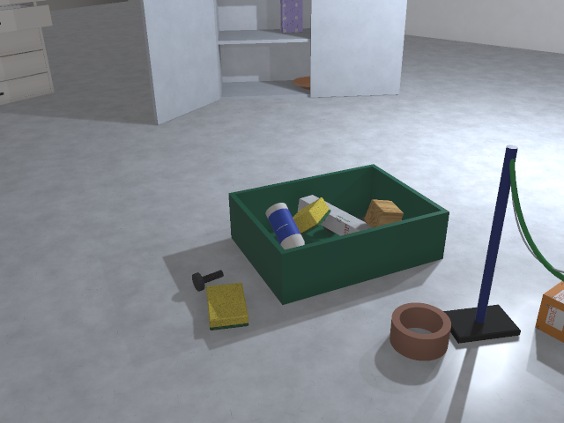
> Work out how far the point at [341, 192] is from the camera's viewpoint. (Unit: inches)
56.6 inches
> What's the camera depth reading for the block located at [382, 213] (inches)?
47.4 inches
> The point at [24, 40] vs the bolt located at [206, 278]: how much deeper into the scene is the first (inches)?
47.9 inches
